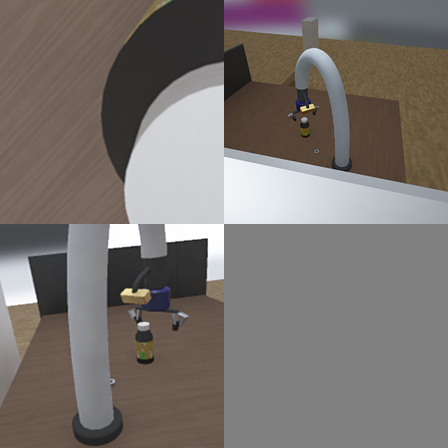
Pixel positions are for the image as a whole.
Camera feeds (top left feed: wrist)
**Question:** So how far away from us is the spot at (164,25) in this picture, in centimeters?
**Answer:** 9.4 cm

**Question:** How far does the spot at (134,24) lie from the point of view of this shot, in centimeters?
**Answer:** 17.1 cm

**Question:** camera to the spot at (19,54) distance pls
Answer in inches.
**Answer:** 7.0 in

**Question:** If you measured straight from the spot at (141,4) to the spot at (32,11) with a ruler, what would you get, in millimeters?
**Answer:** 32 mm

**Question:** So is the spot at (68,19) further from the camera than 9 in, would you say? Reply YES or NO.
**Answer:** NO

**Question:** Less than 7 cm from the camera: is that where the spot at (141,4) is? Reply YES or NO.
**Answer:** NO

